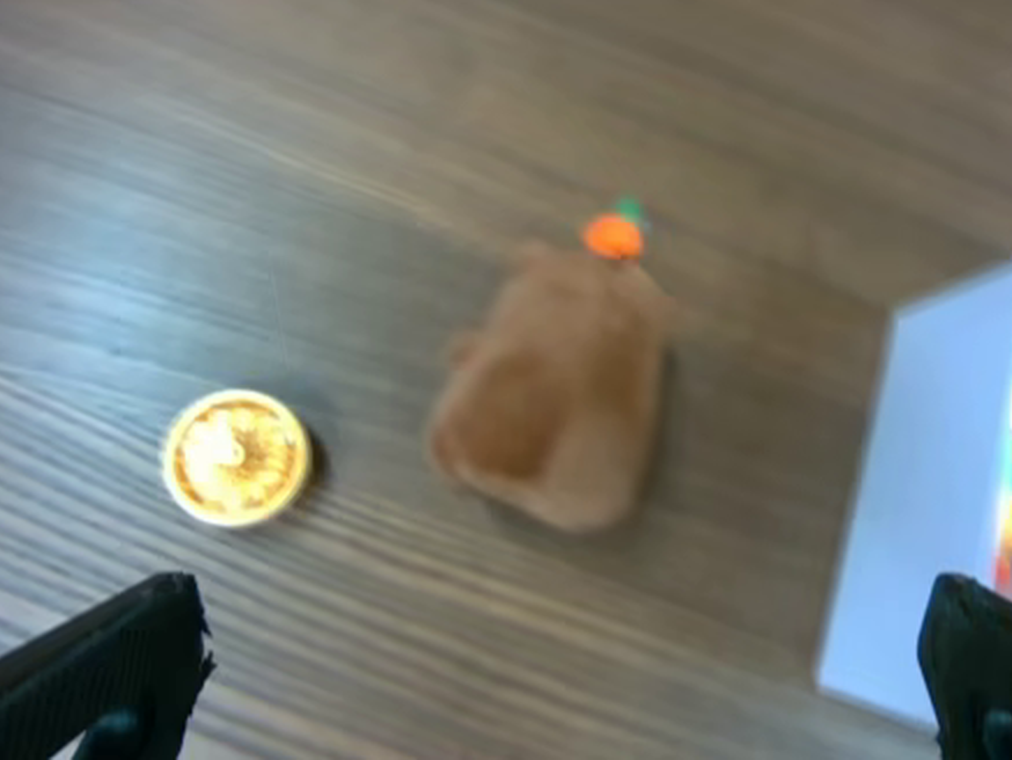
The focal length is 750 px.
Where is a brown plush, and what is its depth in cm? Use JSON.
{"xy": [543, 427], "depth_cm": 25.2}
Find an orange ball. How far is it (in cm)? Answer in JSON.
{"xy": [614, 235], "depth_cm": 31.2}
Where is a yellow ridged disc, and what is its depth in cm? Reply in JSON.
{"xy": [237, 450], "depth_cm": 27.8}
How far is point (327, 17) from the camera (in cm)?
35.9
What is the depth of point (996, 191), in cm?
43.1
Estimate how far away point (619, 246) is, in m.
0.311
